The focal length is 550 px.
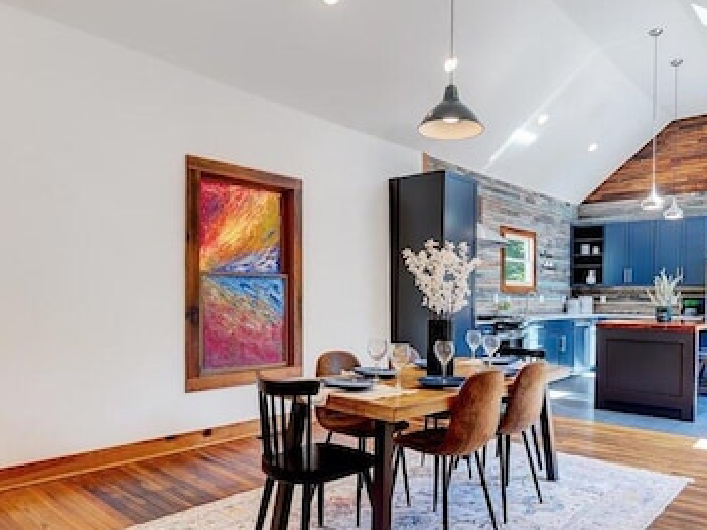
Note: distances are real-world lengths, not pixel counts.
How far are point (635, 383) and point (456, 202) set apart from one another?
2.57 meters

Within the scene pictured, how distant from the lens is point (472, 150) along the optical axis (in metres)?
6.68

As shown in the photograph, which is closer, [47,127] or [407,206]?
[47,127]

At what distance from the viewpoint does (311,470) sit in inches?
92.8

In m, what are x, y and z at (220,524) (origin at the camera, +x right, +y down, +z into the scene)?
(-0.67, 1.35, 2.88)

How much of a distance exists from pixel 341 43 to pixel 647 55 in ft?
13.0

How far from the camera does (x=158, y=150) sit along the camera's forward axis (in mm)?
4265

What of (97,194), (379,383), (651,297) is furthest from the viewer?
(651,297)

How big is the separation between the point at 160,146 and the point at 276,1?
4.41ft

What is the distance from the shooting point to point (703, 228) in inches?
300

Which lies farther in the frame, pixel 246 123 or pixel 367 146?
pixel 367 146

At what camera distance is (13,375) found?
3.56m

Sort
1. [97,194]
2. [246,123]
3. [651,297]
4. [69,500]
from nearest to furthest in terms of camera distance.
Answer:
[69,500]
[97,194]
[246,123]
[651,297]

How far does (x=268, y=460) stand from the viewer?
2473 millimetres

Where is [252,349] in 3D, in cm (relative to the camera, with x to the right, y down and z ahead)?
(-84, 74, 483)

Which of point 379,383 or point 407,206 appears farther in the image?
point 407,206

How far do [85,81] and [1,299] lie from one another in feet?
4.97

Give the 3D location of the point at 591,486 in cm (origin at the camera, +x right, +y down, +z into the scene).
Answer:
(149, 138, 322)

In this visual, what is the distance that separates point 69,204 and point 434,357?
2600 millimetres

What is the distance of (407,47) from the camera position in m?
4.88

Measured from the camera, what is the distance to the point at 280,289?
16.5 ft

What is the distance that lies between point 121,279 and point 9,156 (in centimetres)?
99

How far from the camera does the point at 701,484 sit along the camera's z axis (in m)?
3.20
